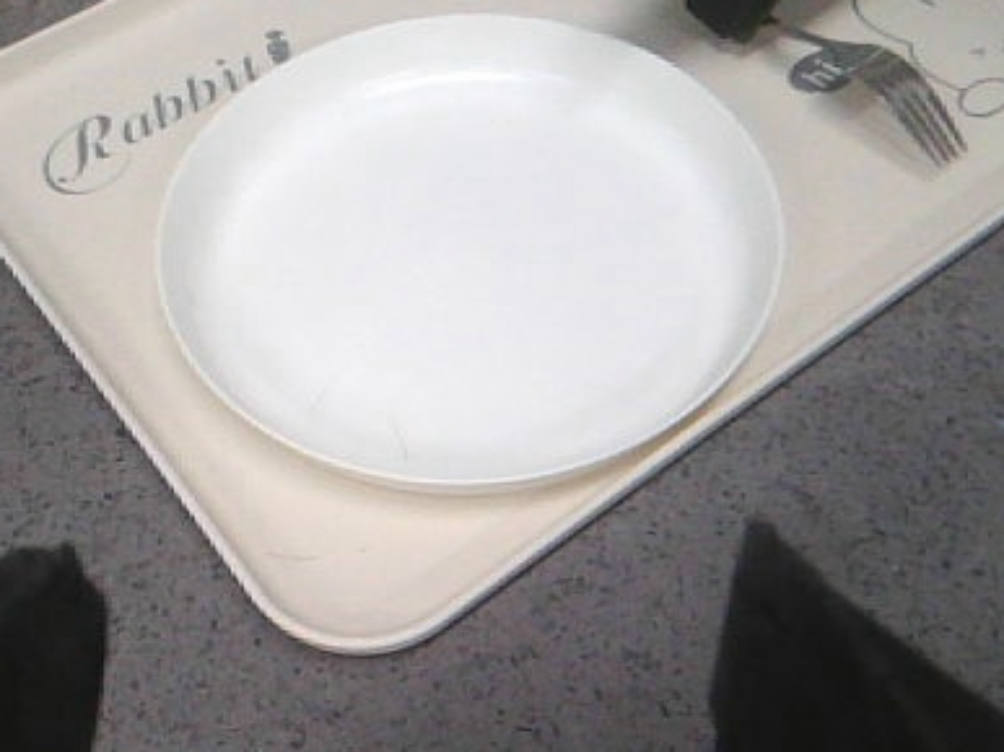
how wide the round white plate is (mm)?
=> approx. 181 mm
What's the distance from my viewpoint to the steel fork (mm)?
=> approx. 425 mm
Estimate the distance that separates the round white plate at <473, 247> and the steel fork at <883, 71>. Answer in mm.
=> approx. 154 mm
